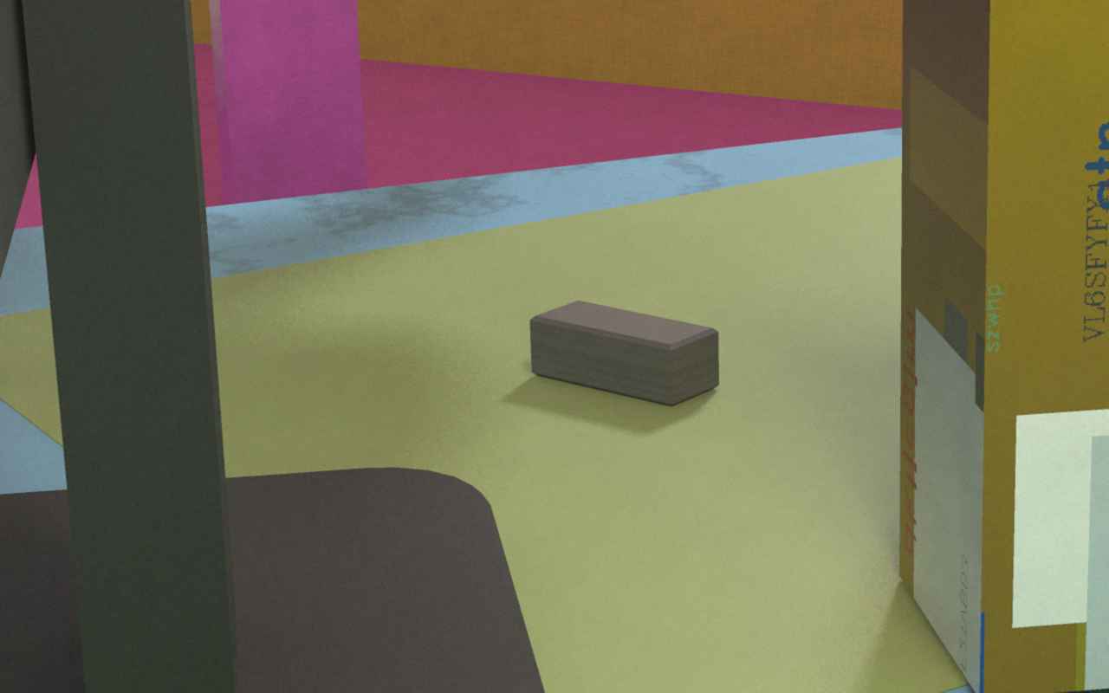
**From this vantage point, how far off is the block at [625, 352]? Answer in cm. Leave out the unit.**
65.9

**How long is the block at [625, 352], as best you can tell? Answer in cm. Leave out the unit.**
5.0

